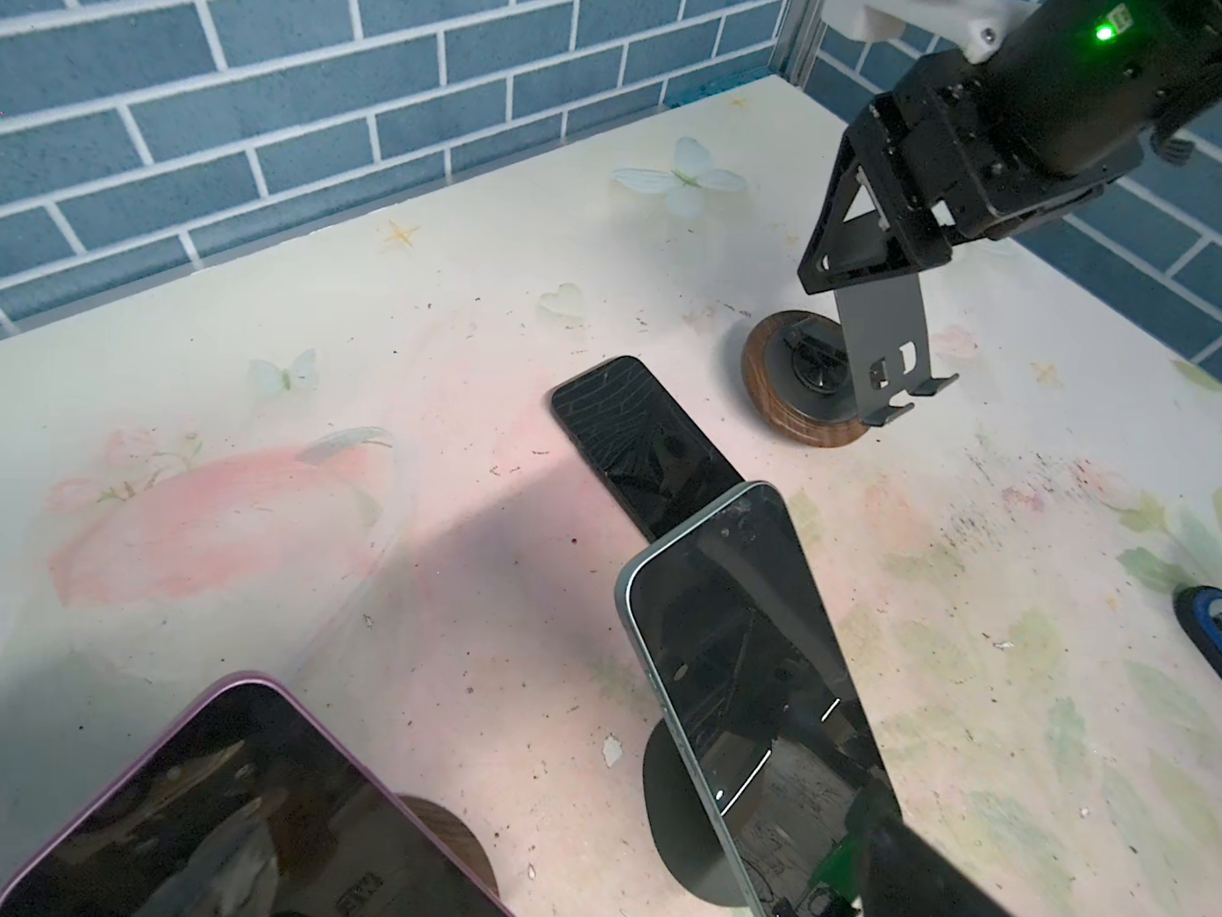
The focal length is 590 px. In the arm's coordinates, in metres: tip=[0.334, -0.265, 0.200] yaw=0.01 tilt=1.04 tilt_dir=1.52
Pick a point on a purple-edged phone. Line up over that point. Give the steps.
Purple-edged phone: pixel (251, 847)
Where the gripper would land: (511, 885)
Error right in the image ≈ -0.046 m
Error up in the image ≈ -0.001 m
Image right, in the arm's axes = (cos(yaw), sin(yaw)) = (cos(0.01), sin(0.01)) = (1.000, 0.010)
Image up, in the arm's axes = (-sin(yaw), cos(yaw)) = (-0.010, 1.000)
Move = error right × image right + error up × image up = -0.046 × (1.000, 0.010) + (-0.001) × (-0.010, 1.000) = (-0.046, -0.001) m
Target = tip + move = (0.334, -0.265) + (-0.046, -0.001) = (0.288, -0.266) m
Length of the move = √((-0.046)² + (-0.001)²) = 0.046 m
Lined up before the move (within 0.02 m)? 0.046 ≥ 0.02, so no
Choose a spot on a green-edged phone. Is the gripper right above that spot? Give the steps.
Green-edged phone: pixel (735, 710)
Where the gripper would land: (511, 885)
Error right in the image ≈ 0.068 m
Error up in the image ≈ 0.042 m
Image right, in the arm's axes = (cos(yaw), sin(yaw)) = (cos(0.01), sin(0.01)) = (1.000, 0.010)
Image up, in the arm's axes = (-sin(yaw), cos(yaw)) = (-0.010, 1.000)
Move = error right × image right + error up × image up = 0.068 × (1.000, 0.010) + 0.042 × (-0.010, 1.000) = (0.068, 0.043) m
Target = tip + move = (0.334, -0.265) + (0.068, 0.043) = (0.402, -0.222) m
Length of the move = √(0.068² + 0.043²) = 0.080 m
Lined up (within 0.02 m)? 0.080 ≥ 0.02, so no
